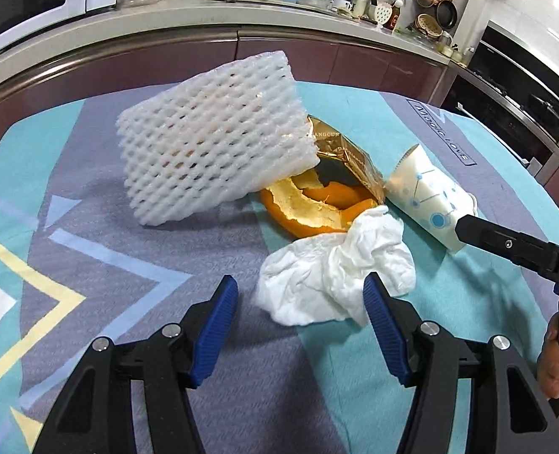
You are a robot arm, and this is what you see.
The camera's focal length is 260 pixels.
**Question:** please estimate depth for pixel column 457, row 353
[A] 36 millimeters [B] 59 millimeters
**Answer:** [B]

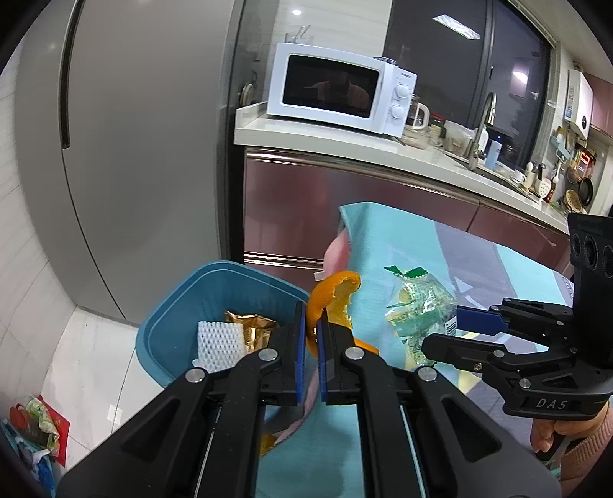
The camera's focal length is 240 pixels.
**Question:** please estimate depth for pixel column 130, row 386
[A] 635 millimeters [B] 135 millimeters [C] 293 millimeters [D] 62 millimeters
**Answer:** [A]

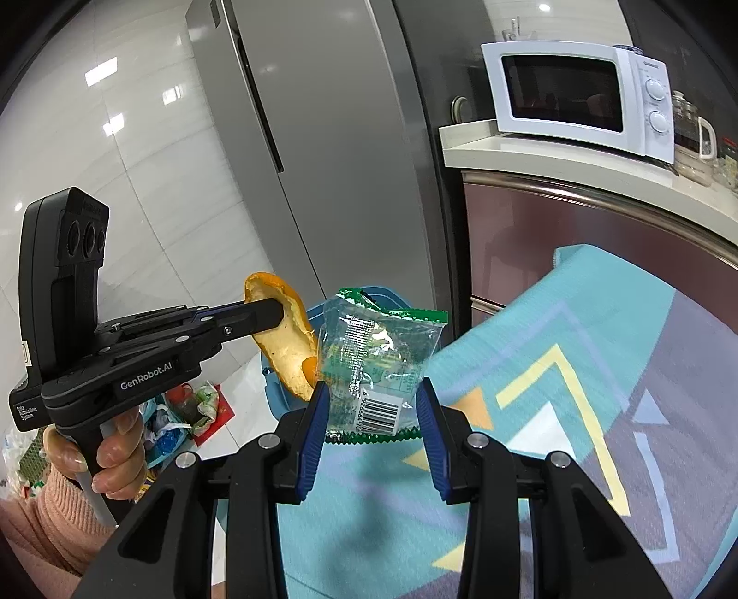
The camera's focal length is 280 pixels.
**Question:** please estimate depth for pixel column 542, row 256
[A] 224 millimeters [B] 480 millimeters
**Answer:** [B]

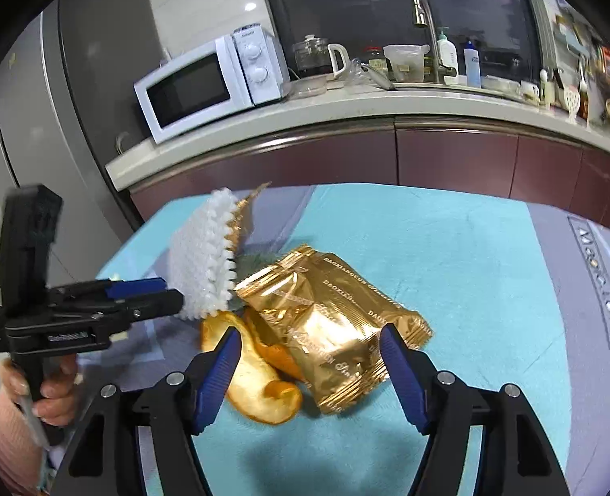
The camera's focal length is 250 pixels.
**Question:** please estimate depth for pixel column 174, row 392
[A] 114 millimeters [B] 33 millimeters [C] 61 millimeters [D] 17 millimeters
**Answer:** [C]

